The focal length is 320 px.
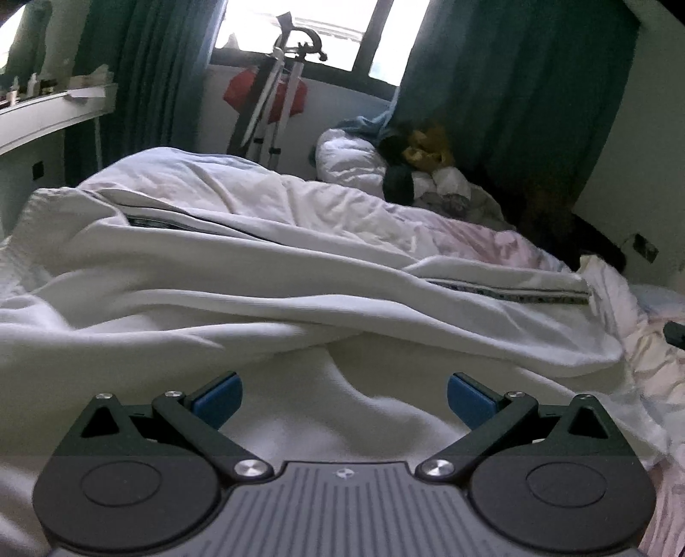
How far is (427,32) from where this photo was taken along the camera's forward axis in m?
1.055

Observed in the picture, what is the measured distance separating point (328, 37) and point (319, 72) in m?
0.278

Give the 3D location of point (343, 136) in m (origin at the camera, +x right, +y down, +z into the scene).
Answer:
(-0.002, -0.691, 1.272)

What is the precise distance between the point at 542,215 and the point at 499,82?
0.771 m

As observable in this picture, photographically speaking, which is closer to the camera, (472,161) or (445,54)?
(445,54)

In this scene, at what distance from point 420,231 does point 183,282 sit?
44.3 cm

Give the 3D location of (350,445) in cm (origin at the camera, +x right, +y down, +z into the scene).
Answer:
(0.5, 10.3, 20.7)

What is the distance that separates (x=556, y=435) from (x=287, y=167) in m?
1.630

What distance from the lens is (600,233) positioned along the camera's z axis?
1488 mm

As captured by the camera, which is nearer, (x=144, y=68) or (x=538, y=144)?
(x=144, y=68)

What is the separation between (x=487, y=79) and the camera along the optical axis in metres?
1.252

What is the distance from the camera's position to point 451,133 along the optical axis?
1.409 meters

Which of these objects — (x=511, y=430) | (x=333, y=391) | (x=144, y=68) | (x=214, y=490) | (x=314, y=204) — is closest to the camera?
(x=214, y=490)

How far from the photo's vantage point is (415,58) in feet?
3.676

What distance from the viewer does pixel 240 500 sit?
0.049 m

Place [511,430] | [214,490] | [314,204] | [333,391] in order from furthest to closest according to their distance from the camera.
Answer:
[314,204] → [333,391] → [511,430] → [214,490]

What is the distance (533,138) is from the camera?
1457 mm

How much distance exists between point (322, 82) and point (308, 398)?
5.457ft

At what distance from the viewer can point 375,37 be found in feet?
4.403

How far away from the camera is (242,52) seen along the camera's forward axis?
1253mm

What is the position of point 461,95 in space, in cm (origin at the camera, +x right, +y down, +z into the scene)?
(58.5, -100.0, 129.8)

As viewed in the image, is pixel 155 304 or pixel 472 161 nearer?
pixel 155 304

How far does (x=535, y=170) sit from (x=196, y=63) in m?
1.969
